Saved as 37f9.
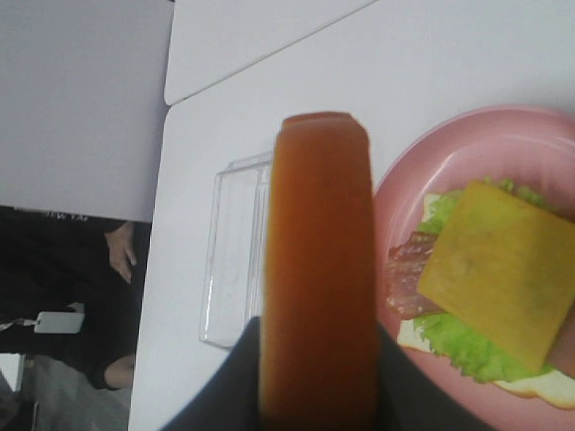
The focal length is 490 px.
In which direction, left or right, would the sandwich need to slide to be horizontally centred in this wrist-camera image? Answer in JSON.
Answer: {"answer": "left"}
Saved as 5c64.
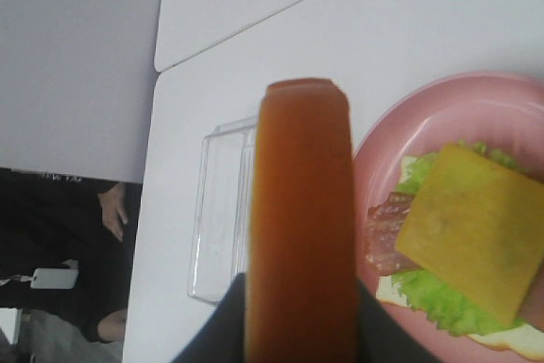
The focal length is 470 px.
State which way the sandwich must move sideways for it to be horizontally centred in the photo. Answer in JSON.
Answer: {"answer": "left"}
